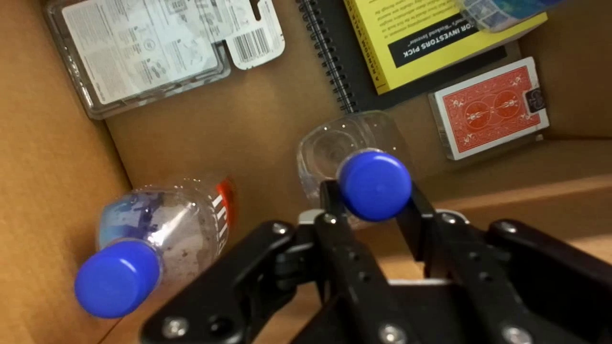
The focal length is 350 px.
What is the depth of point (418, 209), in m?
0.140
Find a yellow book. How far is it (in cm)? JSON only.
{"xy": [420, 45], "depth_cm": 28.2}
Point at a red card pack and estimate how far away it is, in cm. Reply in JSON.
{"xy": [492, 108], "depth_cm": 31.4}
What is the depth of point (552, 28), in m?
0.281
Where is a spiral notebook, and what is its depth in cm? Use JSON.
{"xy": [344, 78], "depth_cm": 31.1}
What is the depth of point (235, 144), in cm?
32.0
